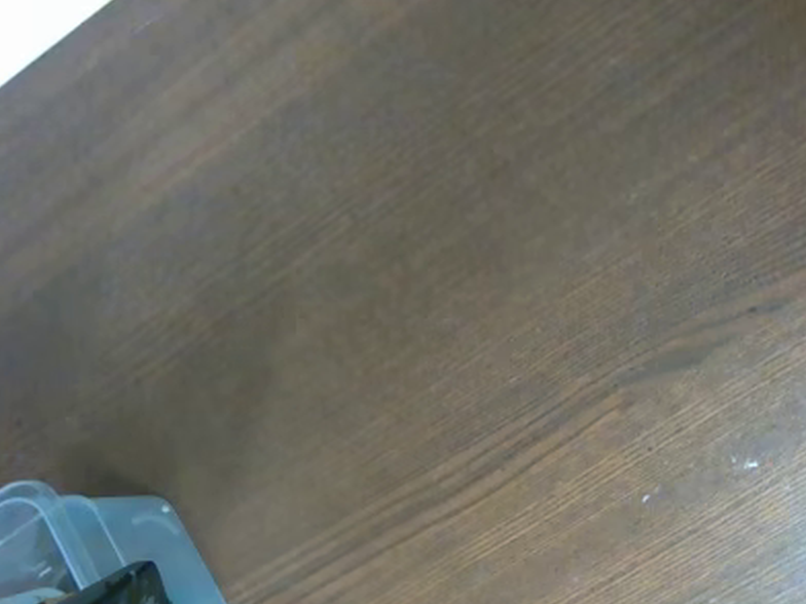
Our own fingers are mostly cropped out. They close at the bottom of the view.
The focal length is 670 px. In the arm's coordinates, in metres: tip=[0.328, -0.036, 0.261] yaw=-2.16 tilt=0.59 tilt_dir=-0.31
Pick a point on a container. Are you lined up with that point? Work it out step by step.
Container: pixel (38, 537)
Spot straight below the gripper: (580, 491)
Error right in the picture ≈ -0.263 m
Error up in the picture ≈ -0.023 m
Picture right, in the arm's axes = (cos(yaw), sin(yaw)) = (cos(-2.16), sin(-2.16)) = (-0.556, -0.831)
Picture up, in the arm's axes = (-sin(yaw), cos(yaw)) = (0.831, -0.556)
Move = error right · picture right + error up · picture up = -0.263 · (-0.556, -0.831) + (-0.023) · (0.831, -0.556) = (0.127, 0.231) m
Target = tip + move = (0.328, -0.036) + (0.127, 0.231) = (0.455, 0.195) m
Length of the move = √(0.127² + 0.231²) = 0.264 m
Lined up (within 0.02 m)? 0.264 ≥ 0.02, so no
